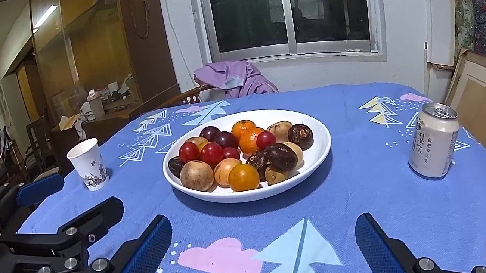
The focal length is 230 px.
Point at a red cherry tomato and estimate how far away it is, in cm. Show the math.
Pixel: (211, 154)
Edge pixels: (202, 148), (223, 159)
Apparent size = √((223 - 202)² + (159 - 148)²) = 24 px
True size ≈ 3.1 cm
Depth = focal length · true size / apparent size = 230 · 3.1 / 24 = 29.7 cm
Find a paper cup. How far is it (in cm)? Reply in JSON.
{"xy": [87, 162], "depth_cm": 32.6}
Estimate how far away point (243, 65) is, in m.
1.120
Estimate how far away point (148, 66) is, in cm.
118.1
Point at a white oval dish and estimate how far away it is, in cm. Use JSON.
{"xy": [263, 118], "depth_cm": 44.3}
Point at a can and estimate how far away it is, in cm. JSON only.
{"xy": [436, 130], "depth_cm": 22.3}
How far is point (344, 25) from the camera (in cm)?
125.1
